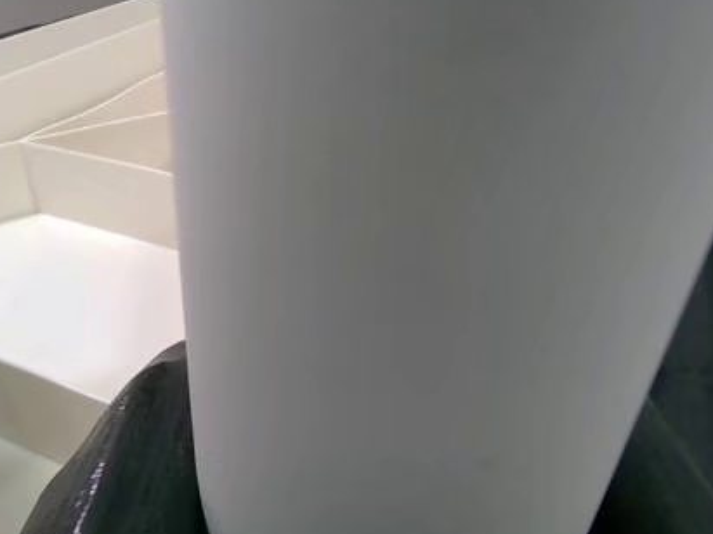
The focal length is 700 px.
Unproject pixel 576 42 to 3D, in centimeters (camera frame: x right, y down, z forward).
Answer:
(1.6, -1.6, 5.2)

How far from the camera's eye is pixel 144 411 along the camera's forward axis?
2.58 inches

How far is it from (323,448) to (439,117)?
0.027 metres

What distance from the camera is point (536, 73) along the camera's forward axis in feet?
0.175

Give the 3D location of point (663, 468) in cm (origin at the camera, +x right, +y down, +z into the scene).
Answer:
(2.7, 1.8, 6.3)

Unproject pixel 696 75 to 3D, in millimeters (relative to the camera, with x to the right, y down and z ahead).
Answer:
(24, -14, 53)

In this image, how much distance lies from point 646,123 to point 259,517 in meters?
0.044

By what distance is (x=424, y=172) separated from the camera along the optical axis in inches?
2.23

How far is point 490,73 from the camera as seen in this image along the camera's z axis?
0.053m

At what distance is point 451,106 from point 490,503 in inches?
1.19

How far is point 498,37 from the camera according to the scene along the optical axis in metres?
0.052

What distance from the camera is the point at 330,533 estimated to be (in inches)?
2.17

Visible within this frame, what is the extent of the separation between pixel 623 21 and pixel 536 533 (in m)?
0.039

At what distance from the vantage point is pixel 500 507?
5.4 cm

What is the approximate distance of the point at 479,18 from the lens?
5.2 cm

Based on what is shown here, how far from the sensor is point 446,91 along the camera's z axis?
54 mm

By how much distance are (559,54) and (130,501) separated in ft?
0.157
